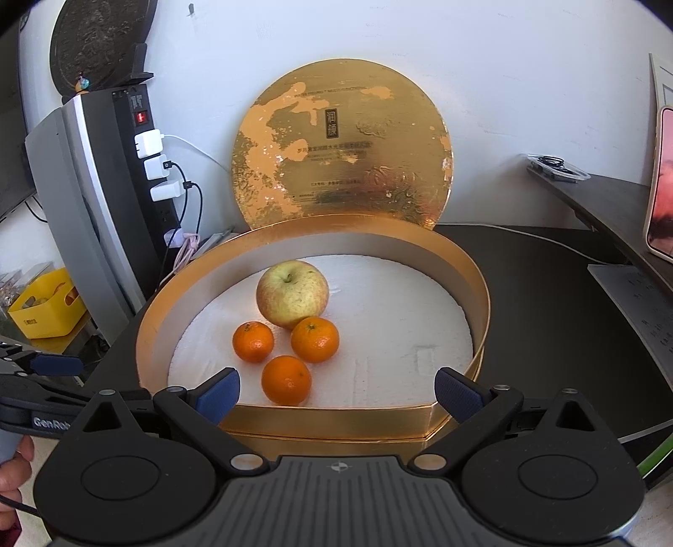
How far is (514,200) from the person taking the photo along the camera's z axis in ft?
1.71

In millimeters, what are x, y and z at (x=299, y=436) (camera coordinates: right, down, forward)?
(-29, 99, 202)

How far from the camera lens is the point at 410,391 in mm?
269

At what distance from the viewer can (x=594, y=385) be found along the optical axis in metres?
0.24

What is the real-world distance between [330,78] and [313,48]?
0.295ft

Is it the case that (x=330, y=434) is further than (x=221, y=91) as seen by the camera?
No

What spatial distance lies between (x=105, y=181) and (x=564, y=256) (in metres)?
0.82

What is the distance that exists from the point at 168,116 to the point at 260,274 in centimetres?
41.2

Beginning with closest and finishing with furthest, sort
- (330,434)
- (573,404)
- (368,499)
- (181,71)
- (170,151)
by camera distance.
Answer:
(368,499)
(573,404)
(330,434)
(181,71)
(170,151)

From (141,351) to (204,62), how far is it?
0.53 m

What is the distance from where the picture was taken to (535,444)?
0.180ft

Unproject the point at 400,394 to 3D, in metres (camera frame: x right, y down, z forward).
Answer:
(0.053, 0.088, 0.268)

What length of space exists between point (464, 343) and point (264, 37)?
0.58 meters

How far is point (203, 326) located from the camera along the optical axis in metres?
0.38

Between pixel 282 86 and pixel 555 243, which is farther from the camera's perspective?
pixel 555 243

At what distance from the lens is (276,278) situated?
32.7 cm

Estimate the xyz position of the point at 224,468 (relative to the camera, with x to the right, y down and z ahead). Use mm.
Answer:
(-24, 35, 54)

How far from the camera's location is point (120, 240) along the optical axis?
46.8 centimetres

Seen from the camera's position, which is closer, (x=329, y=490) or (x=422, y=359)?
(x=329, y=490)

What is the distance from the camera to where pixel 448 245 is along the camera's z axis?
34.8 cm

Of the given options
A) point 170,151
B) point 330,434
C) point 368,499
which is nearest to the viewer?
point 368,499

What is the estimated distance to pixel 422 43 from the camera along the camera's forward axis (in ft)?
1.26

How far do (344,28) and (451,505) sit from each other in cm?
59.2
